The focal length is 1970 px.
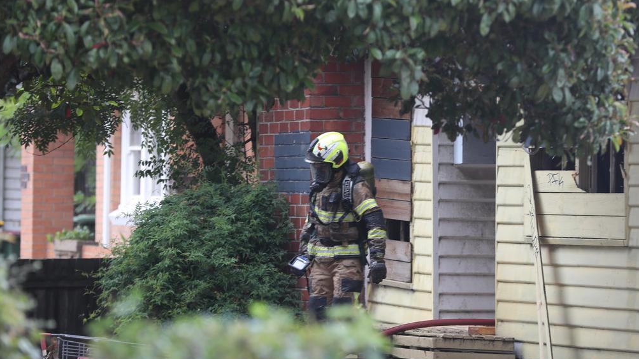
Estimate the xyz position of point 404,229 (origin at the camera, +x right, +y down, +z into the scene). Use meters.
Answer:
(0.83, 0.49, 19.17)

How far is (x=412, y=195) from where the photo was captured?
18.7 meters

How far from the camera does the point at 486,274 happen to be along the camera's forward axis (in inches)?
733

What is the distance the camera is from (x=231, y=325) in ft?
20.1

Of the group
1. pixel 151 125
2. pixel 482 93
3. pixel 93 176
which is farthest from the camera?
pixel 93 176

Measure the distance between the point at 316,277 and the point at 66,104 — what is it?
292cm

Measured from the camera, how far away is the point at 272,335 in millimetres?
5681

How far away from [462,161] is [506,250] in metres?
1.48

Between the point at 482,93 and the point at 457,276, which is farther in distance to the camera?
the point at 457,276

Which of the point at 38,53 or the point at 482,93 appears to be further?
the point at 482,93

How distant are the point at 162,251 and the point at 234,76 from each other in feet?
24.6

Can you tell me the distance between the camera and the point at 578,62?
1079 centimetres

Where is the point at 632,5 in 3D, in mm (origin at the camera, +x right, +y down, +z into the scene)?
(1702, -946, 10690)

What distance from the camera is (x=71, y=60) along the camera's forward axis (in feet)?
33.6

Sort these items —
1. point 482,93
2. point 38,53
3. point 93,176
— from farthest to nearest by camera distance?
point 93,176 > point 482,93 > point 38,53

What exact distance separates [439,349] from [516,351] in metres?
0.70

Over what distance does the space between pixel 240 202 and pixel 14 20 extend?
9184 mm

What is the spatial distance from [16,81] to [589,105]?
4775 millimetres

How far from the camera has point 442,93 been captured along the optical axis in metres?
12.6

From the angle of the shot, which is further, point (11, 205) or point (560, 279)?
point (11, 205)

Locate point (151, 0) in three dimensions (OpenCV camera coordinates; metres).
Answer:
(-0.87, -0.92, 10.22)

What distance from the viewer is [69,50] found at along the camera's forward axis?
9.98 metres

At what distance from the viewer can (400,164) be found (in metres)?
18.8
